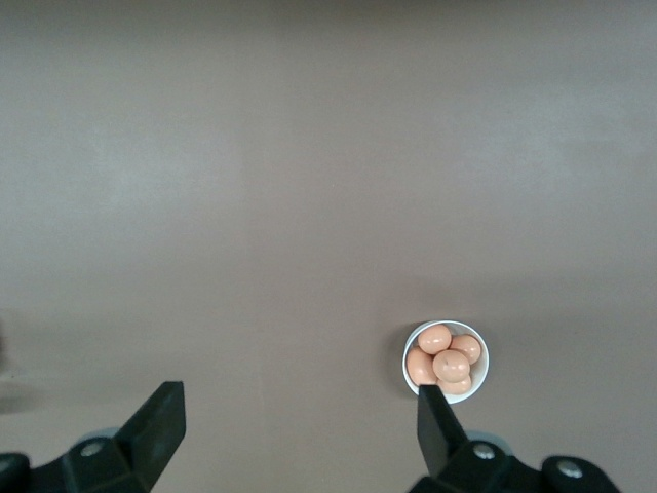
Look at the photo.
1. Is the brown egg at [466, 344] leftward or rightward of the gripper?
Pretty sure it's right.
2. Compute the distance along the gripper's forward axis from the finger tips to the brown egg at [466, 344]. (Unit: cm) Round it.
37 cm ahead.
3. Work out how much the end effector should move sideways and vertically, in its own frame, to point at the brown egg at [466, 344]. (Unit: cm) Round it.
It's 20 cm right and 12 cm down in the gripper's frame.
